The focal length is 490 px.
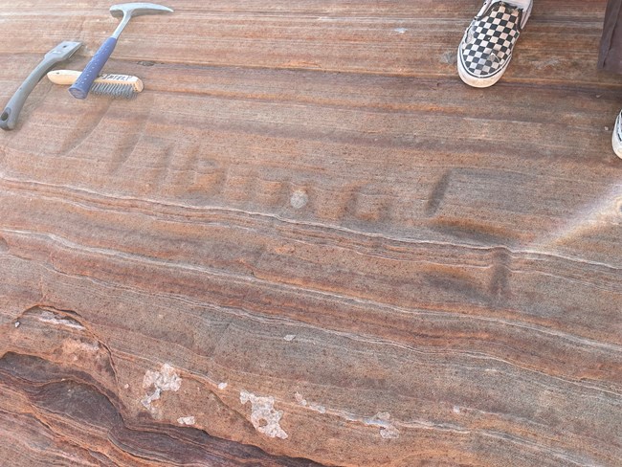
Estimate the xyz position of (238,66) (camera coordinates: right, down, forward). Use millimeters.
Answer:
(-257, -594, 1727)

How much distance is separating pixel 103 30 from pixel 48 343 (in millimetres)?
1322

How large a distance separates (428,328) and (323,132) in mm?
678

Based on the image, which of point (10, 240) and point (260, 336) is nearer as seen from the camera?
point (260, 336)

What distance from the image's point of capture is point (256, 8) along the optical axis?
187cm

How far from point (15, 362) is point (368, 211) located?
43.9 inches

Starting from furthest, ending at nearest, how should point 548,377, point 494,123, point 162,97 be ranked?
point 162,97
point 494,123
point 548,377

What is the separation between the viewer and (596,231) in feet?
3.89

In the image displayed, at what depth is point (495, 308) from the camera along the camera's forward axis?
1.14m

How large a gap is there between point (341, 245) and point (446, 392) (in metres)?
0.44

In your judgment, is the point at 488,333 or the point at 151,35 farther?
the point at 151,35

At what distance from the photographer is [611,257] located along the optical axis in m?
1.15

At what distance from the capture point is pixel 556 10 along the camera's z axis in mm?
1545

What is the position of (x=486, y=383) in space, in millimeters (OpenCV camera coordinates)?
(388, 331, 1072)

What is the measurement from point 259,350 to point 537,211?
30.8 inches

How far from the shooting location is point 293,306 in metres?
1.25

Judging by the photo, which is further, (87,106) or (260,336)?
(87,106)

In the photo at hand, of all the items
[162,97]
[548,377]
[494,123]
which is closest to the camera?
[548,377]

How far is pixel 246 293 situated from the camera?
1.29 metres

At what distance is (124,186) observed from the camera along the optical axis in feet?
5.03

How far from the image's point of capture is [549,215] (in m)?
1.22

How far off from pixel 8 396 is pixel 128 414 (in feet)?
1.40

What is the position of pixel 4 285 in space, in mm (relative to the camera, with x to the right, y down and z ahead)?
(-930, 158, 1472)
